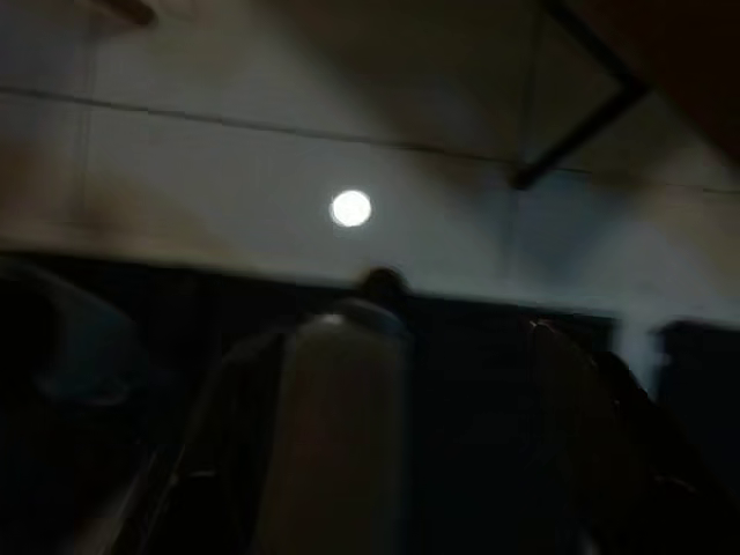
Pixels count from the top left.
<question>Would the spot at 431,272 be farther from the viewpoint than the spot at 178,476?</question>
<answer>yes</answer>
<question>How far back from the lens is the spot at 87,53? Answer in a sentence.</question>
<answer>In this image, the depth of the spot at 87,53 is roughly 56.9 cm.</answer>
<question>Which one is closer up, the spot at 583,377 or the spot at 518,216? Answer in a sentence.</question>
<answer>Depth-wise, of the spot at 583,377 and the spot at 518,216, the nearer is the spot at 583,377.</answer>
<question>How far does the spot at 583,377 sit from the spot at 518,216? Answer in a sentence.</question>
<answer>Measured point to point, the spot at 518,216 and the spot at 583,377 are 55.7 cm apart.</answer>
